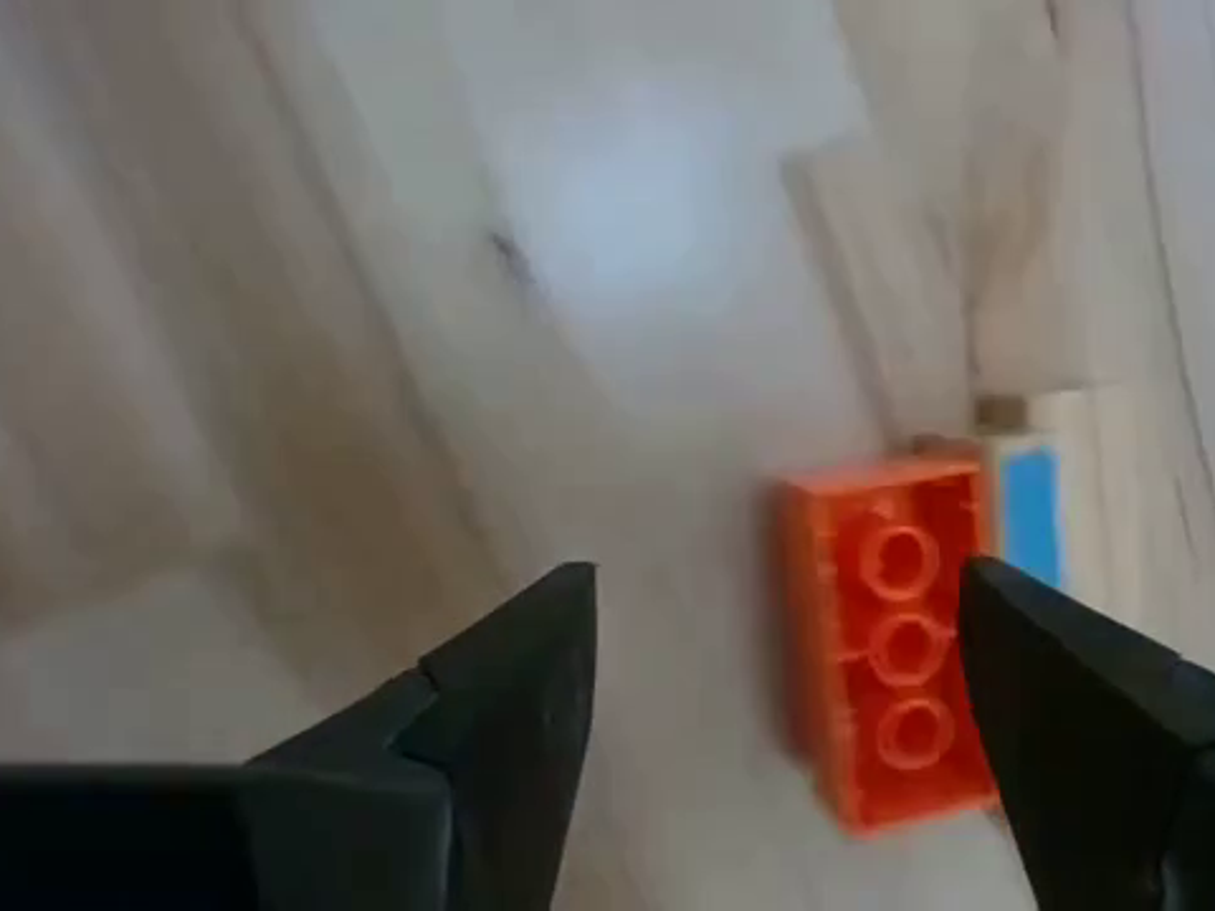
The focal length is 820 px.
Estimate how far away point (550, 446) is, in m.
0.152
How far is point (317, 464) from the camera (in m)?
0.143
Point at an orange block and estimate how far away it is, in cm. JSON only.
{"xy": [887, 520], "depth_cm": 14.7}
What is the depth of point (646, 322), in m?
0.153
